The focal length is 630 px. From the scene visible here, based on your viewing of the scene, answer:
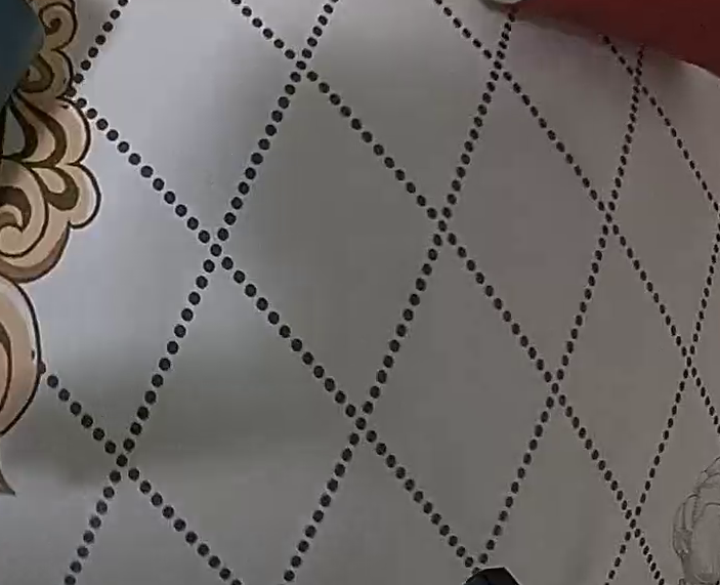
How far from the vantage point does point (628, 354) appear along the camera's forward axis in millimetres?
228

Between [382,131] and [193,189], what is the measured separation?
0.208ft

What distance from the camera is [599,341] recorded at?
0.223 m

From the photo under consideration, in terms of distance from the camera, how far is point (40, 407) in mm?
160

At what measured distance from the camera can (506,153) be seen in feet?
0.701

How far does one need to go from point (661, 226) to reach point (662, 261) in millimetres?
14

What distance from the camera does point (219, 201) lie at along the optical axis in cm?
18.0

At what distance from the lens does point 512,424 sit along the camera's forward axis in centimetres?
20.9

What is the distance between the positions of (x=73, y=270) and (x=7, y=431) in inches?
2.02

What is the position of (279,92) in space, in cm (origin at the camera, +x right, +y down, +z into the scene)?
(-2.2, -6.2, 18.9)

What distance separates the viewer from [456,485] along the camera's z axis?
202mm

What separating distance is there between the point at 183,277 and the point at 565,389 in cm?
13.7

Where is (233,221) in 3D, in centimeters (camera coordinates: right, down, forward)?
(-3.7, -2.1, 18.3)

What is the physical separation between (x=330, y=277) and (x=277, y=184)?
1.25 inches

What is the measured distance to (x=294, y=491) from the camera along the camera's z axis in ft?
0.605

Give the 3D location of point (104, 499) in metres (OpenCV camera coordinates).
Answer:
(-0.073, 0.060, 0.165)

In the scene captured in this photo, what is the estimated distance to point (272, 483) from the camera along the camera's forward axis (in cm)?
18.2

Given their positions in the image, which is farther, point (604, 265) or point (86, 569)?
point (604, 265)

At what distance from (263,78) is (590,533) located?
0.198m
